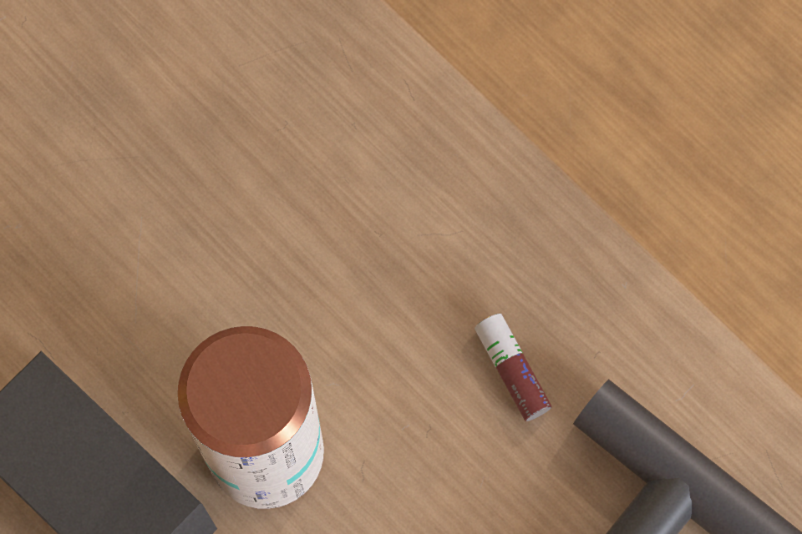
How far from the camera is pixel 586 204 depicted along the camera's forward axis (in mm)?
900

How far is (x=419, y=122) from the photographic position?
0.912m

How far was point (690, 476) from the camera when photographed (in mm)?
836

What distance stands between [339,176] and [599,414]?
17.2cm

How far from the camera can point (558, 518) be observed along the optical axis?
85.7 centimetres

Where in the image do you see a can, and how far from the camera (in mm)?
[253, 415], 734 mm

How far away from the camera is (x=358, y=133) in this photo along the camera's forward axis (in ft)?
2.987

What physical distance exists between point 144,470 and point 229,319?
11.4 cm

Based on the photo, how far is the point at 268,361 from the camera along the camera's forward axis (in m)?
0.740

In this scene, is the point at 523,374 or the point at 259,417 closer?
the point at 259,417

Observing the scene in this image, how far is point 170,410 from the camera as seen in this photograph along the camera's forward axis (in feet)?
2.858

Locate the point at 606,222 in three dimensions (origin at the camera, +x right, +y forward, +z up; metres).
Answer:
(0.098, 0.898, 0.021)

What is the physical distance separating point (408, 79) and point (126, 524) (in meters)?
0.268

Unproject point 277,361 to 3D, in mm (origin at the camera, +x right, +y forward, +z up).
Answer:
(-49, 740, -37)

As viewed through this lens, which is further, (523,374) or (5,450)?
(523,374)

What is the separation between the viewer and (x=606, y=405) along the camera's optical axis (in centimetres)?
84.5

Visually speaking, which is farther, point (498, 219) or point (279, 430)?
point (498, 219)

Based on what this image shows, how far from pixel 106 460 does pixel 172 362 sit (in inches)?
3.72
